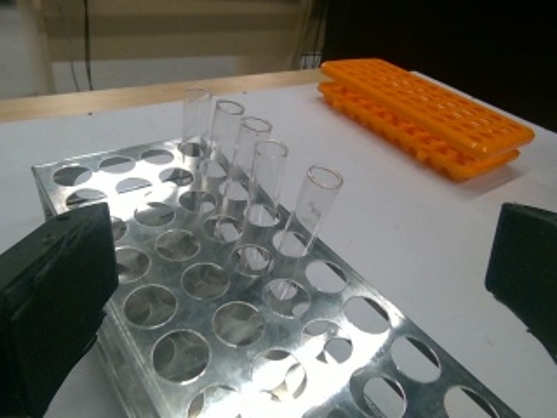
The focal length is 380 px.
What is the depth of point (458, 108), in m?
0.445
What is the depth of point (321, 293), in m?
0.159
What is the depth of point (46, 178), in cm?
19.0
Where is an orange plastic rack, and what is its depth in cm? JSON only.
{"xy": [460, 136], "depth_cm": 38.1}
